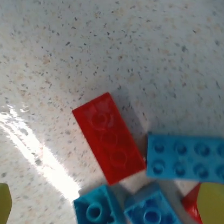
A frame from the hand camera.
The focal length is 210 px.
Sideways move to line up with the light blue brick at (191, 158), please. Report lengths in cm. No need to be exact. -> 7 cm to the right
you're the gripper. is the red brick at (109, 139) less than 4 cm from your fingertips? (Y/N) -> N
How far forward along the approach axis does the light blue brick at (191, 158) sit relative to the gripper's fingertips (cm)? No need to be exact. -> approx. 6 cm
